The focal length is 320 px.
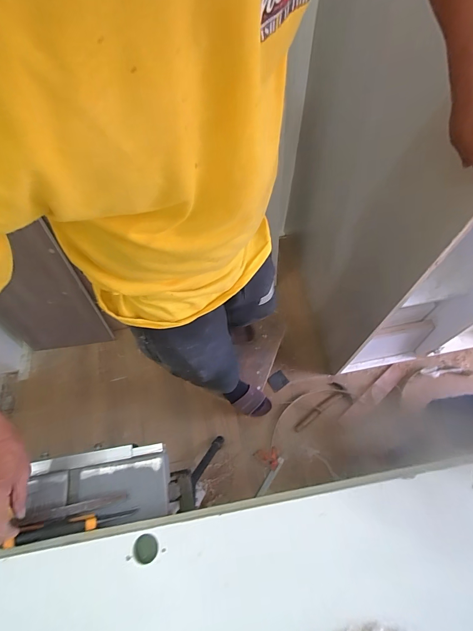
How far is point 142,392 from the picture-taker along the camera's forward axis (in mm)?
1416

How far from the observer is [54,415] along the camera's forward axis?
1.25m

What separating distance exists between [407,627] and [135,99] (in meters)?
0.60

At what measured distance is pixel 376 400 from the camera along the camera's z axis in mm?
1354

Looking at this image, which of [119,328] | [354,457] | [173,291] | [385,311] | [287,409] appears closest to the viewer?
[173,291]

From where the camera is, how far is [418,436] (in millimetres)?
1213

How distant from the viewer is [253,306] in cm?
82.1

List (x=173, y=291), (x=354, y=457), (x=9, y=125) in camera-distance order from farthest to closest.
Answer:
(x=354, y=457), (x=173, y=291), (x=9, y=125)

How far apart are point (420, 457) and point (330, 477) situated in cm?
33.7

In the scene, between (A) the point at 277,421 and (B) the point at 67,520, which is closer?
(B) the point at 67,520

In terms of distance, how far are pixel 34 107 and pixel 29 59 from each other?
0.065 feet

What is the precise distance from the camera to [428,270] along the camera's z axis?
71.5cm

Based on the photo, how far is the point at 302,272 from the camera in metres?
1.55

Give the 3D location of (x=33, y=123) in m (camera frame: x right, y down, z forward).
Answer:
(-0.102, -0.096, 0.157)

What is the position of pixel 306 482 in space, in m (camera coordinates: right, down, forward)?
(0.265, 0.632, 1.200)

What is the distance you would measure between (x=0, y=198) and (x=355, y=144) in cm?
139.7

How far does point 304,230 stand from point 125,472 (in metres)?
1.31

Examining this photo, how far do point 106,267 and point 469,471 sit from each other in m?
0.59

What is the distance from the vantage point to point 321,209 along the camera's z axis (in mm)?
1461

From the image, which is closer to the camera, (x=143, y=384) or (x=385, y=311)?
(x=385, y=311)

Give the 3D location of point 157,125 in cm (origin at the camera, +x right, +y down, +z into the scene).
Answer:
(-5.1, -12.2, 20.3)

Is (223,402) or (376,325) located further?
(223,402)

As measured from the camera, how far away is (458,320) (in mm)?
1189
